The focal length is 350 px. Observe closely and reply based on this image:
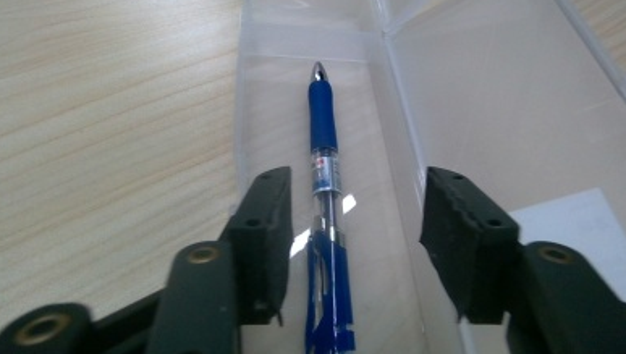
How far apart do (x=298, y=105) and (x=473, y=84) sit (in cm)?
8.0

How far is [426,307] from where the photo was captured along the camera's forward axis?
129 millimetres

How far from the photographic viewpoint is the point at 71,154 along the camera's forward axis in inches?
5.62

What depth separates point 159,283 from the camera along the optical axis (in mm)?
123

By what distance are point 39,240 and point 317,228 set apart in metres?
0.098

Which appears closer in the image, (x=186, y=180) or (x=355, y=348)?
(x=355, y=348)

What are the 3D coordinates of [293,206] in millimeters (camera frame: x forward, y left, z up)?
(145, 8, -12)

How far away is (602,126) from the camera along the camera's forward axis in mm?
111

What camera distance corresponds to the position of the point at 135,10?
0.189 metres

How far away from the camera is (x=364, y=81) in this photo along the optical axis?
7.33 inches

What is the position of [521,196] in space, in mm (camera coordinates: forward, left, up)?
(118, -72, -7)

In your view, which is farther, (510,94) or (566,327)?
(510,94)

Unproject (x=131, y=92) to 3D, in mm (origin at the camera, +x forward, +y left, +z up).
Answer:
(162, 82, 38)

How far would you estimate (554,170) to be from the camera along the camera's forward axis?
0.115 metres

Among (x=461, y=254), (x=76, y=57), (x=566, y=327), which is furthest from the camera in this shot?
(x=76, y=57)

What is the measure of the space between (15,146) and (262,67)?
0.109 meters

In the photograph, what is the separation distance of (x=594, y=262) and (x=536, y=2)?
107 mm

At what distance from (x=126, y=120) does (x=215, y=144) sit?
1.57 inches

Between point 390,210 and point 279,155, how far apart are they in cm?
5.4

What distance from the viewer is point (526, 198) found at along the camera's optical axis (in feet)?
0.384

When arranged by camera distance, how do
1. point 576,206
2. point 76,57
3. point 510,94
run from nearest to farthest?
1. point 576,206
2. point 510,94
3. point 76,57

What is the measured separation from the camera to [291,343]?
0.392 feet

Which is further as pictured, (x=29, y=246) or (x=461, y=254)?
(x=29, y=246)
